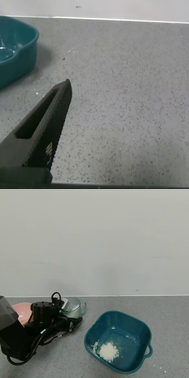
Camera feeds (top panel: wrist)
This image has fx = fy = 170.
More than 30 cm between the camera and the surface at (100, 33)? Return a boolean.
true

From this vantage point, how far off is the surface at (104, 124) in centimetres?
31.2 cm

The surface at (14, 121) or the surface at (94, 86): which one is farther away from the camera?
the surface at (94, 86)

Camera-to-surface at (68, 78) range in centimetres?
41.4 cm

